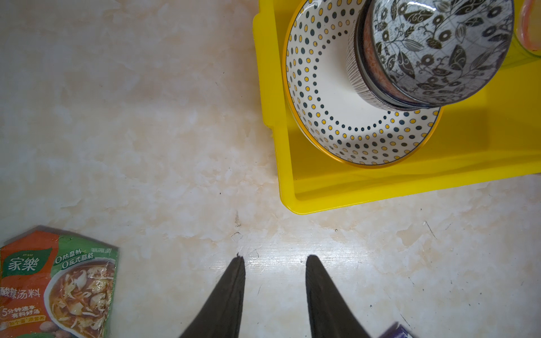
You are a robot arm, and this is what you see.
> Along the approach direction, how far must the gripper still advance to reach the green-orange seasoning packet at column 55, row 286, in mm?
81 mm
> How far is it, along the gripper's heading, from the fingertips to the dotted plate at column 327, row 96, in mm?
179 mm
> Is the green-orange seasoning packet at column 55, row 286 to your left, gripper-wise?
yes
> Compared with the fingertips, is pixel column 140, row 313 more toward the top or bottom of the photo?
bottom
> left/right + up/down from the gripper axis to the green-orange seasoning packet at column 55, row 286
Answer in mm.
left 256 mm and down 138 mm
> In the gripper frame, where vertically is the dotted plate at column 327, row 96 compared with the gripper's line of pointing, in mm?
up 50 mm
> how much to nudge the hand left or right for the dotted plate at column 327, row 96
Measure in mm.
right 70 mm
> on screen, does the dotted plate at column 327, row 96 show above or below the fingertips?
above
